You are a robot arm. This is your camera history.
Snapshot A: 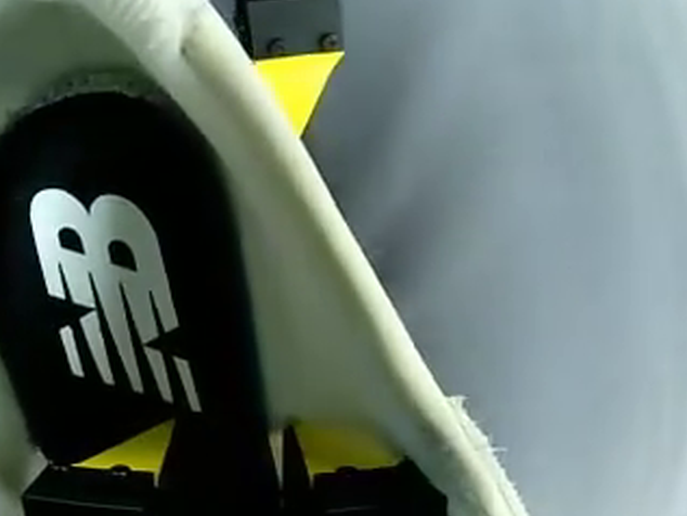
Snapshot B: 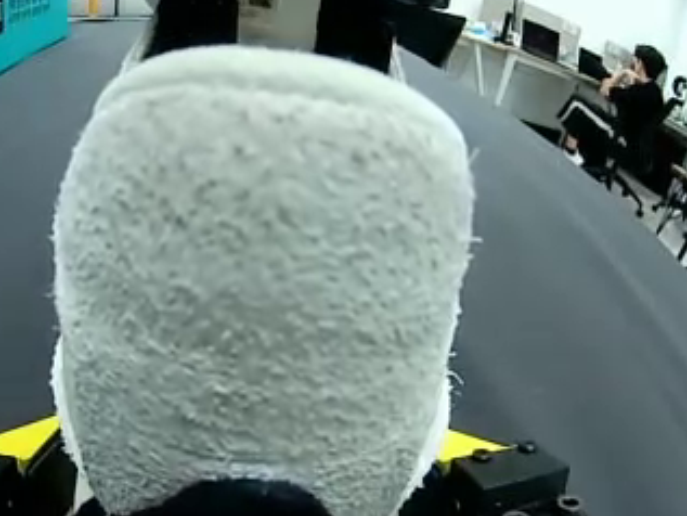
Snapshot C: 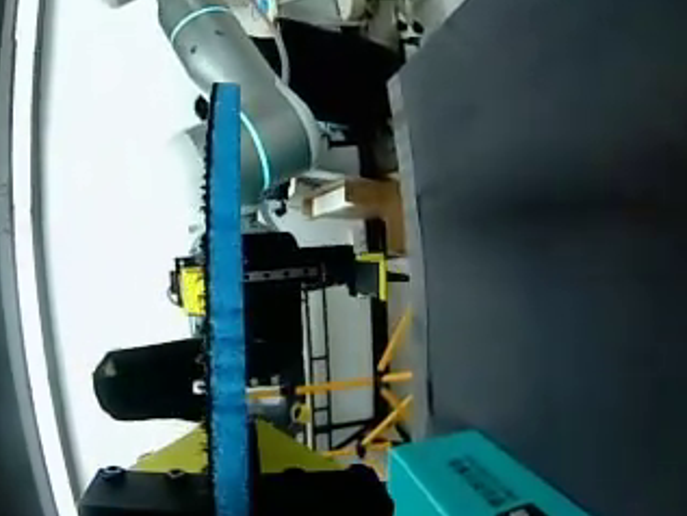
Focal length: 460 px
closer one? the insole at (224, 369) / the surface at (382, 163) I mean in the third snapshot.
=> The insole at (224, 369)
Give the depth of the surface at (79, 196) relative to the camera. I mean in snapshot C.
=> 277.2 cm
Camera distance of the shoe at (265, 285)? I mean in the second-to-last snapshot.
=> 4.8 cm
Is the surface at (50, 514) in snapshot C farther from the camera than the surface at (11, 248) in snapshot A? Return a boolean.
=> True
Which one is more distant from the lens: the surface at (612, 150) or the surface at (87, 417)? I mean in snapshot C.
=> The surface at (87, 417)
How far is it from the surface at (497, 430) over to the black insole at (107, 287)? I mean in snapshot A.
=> 15.0 cm
